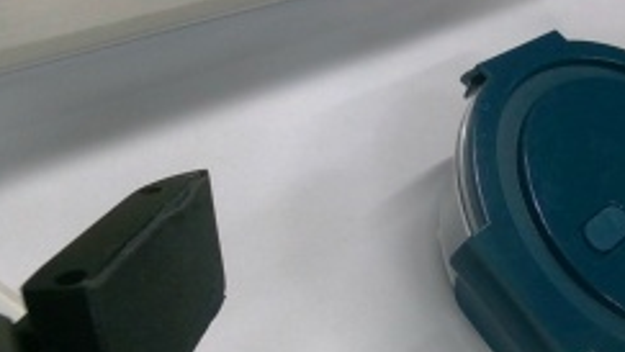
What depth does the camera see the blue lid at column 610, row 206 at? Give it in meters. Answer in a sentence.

It's roughly 0.181 metres from the lens.

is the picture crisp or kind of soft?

kind of soft and grainy

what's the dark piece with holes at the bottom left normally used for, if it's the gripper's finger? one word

gripping

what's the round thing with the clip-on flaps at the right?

a food storage container

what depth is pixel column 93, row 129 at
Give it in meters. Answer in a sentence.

I'd estimate 0.239 metres.

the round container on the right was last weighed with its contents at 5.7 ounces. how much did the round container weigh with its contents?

5.7 ounces

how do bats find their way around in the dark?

most of them use echolocation, listening for echoes of their own calls.

